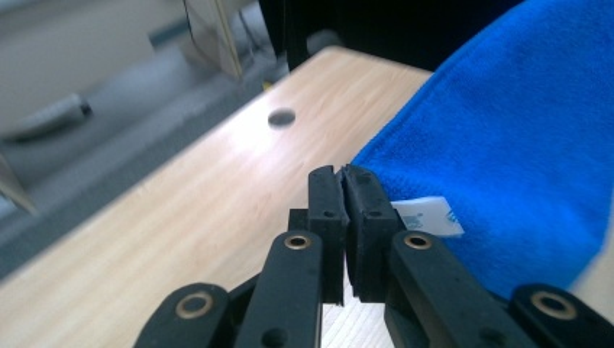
Operator: Quick one: depth of the spot at pixel [275, 122]? Reply in plain English.
Robot: The camera is 0.55 metres from the spot at pixel [275, 122].
Operator: From the camera, how far is the spot at pixel [133, 128]? Reply in plain English.
Robot: Around 1.59 metres.
Operator: I'd like to know the distance between the spot at pixel [275, 122] and the spot at pixel [136, 51]. Reply in plain English.
Robot: Just about 1.16 metres.
